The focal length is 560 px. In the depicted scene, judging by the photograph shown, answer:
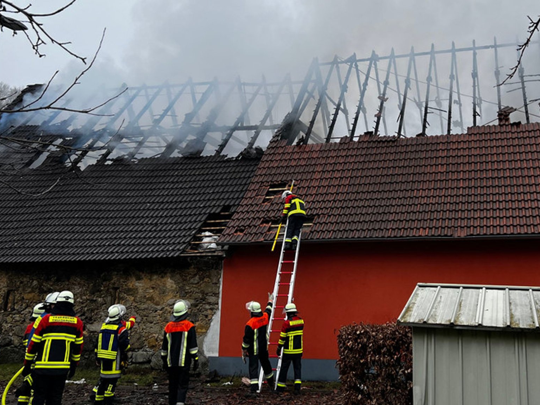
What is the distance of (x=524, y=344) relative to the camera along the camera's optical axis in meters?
4.13

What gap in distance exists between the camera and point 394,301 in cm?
967

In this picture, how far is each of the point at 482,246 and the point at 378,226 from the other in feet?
5.78

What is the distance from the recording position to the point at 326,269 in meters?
10.2

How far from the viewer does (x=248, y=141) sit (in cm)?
1528

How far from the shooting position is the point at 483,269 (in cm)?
934

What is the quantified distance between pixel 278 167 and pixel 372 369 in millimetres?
6536

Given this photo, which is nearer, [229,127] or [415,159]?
[415,159]

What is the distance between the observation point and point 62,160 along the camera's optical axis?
49.7ft

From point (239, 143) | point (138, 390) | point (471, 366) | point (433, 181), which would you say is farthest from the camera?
point (239, 143)

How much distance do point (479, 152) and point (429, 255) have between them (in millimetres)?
2817

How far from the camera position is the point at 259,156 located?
13.4m

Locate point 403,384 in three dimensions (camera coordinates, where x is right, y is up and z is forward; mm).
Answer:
(1508, -2060, 6330)

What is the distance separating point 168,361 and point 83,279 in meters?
4.63

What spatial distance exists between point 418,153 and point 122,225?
6.40 meters

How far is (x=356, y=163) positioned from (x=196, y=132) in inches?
214

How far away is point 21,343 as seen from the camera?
11.5m

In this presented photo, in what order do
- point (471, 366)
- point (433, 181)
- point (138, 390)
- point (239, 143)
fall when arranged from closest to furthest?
point (471, 366) < point (138, 390) < point (433, 181) < point (239, 143)

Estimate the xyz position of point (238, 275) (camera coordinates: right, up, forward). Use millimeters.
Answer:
(-586, -1385, 10668)

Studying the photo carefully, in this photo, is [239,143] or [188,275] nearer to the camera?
[188,275]

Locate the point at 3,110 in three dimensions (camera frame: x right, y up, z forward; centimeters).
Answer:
(-156, 54, 333)

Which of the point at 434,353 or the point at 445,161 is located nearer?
the point at 434,353

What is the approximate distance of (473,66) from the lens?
53.3 feet
